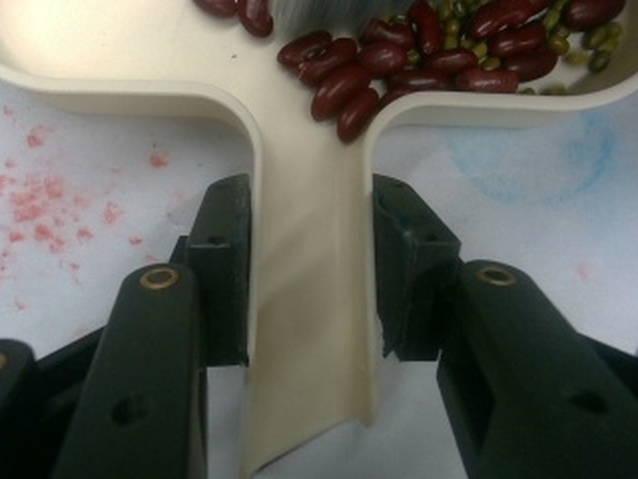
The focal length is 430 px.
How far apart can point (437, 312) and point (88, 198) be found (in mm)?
88

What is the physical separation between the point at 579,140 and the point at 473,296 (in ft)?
0.25

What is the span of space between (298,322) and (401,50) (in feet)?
0.23

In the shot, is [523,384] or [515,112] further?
[515,112]

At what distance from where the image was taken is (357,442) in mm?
101

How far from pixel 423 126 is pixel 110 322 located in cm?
8.8

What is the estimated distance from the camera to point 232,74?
0.359ft

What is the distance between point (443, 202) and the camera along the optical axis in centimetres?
11.5

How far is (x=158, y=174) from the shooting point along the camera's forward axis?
10.9 cm

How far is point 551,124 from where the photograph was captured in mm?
119

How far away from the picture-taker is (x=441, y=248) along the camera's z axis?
3.02 inches

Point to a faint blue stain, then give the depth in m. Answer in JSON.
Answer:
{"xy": [549, 158], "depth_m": 0.119}

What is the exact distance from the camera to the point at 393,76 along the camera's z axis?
0.359ft

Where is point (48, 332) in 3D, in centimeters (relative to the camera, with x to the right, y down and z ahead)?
(-6.7, 2.3, 10.2)

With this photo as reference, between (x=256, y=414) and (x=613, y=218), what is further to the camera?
(x=613, y=218)

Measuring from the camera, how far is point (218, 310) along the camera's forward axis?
3.02 inches

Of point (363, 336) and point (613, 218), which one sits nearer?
point (363, 336)

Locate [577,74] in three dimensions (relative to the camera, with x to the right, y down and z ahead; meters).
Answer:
(0.065, -0.042, 0.115)
